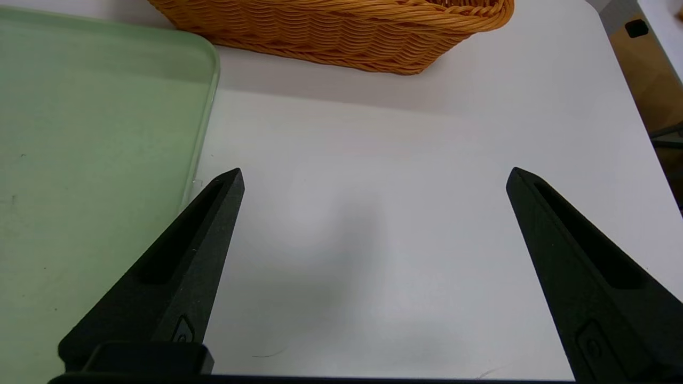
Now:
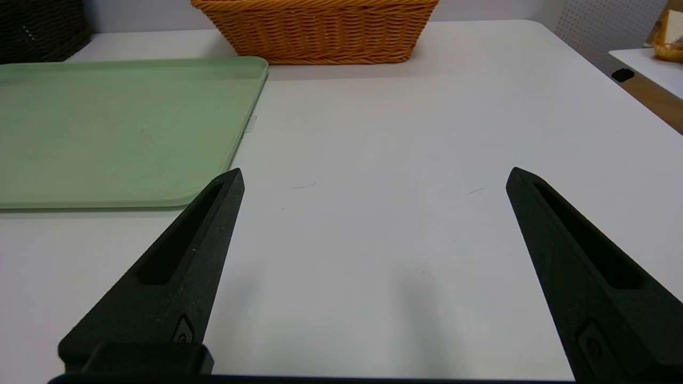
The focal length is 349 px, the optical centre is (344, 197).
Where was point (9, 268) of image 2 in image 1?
out of view
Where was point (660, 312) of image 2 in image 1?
on the gripper
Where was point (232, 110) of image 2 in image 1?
[167, 161]
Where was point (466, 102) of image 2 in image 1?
[488, 183]
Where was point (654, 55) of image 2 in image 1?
[677, 13]
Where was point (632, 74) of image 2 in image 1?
[645, 31]
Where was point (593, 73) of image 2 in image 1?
[636, 138]
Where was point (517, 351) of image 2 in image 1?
out of view
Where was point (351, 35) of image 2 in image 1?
[353, 40]
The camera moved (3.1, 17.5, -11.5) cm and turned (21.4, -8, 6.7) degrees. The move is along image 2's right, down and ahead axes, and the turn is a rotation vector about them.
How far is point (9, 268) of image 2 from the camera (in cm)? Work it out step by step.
Match in image 1: out of view, so can't triangulate
Depth by eye ≈ 22.1 cm
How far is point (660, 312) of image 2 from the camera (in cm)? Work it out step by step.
Match in image 1: it moves with the camera, so can't triangulate
Depth by eye ≈ 7.2 cm
